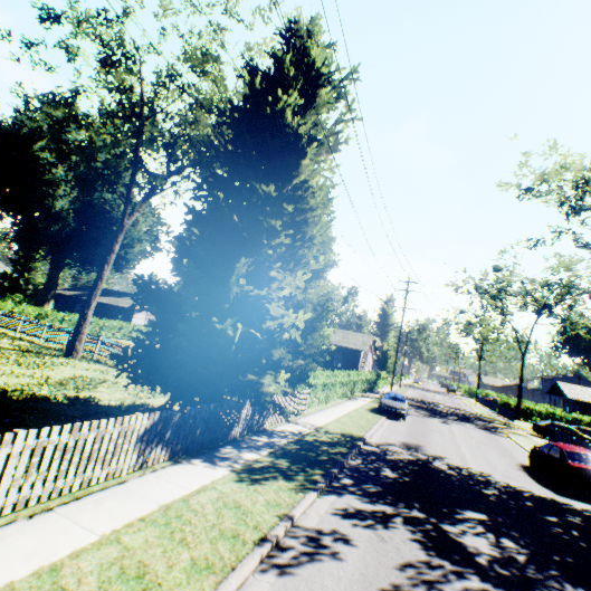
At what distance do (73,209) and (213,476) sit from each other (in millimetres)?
45047

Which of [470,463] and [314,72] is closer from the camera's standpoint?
[314,72]

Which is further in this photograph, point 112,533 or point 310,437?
point 310,437

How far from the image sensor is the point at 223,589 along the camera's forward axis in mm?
5063

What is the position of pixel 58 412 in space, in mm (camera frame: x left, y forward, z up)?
(7132, 11209, -3495)

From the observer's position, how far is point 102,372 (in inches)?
749

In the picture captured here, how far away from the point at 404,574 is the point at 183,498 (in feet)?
14.0

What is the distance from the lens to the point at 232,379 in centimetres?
1049

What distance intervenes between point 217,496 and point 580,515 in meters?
12.2

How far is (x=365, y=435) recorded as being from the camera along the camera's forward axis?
16972mm

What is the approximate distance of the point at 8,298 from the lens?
5567 centimetres

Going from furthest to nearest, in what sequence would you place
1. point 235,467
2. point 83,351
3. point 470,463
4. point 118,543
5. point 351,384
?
point 351,384, point 83,351, point 470,463, point 235,467, point 118,543

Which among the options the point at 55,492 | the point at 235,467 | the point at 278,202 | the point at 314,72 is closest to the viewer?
the point at 55,492

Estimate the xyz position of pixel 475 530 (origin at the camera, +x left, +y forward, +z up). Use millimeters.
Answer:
(-4433, 9017, -5735)

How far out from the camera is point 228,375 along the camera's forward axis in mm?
10638

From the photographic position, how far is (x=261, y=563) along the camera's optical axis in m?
6.00

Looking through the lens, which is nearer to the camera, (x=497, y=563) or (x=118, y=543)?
(x=118, y=543)

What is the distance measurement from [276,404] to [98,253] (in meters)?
45.1

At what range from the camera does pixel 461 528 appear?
8920 mm

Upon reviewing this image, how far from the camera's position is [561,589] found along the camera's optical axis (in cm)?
707

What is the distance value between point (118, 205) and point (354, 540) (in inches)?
1794

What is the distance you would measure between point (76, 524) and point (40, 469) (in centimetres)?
110

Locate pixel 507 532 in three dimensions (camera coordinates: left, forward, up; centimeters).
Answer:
(-541, 930, -599)
